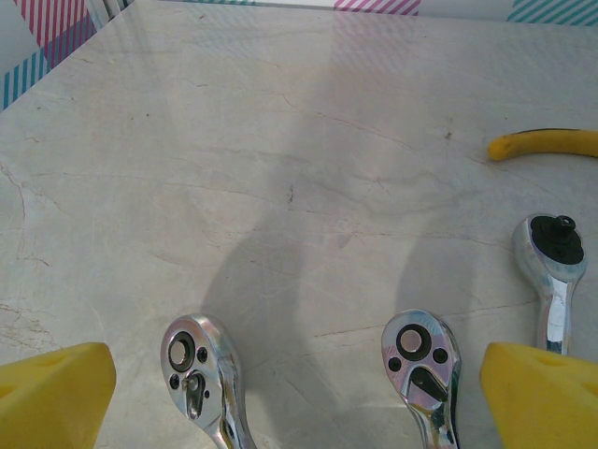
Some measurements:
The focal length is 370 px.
A string stretched from the spot at (140, 317) to the spot at (158, 404) would measure 3.9 cm.
Out of the spot at (266, 407) and the spot at (355, 288), closest to the camera is the spot at (266, 407).
From the lens, the spot at (140, 317) is about 16.2 cm away.
The camera is separated from the spot at (157, 287) by 17.1 cm.
The range from the camera to the spot at (528, 400) is 7.6 cm.
In camera coordinates, the spot at (533, 123) has a depth of 24.6 cm.
Measured from the camera, the spot at (158, 404) is 13.9 cm away.
From the spot at (528, 400) to the spot at (266, 407) it is 9.1 cm.
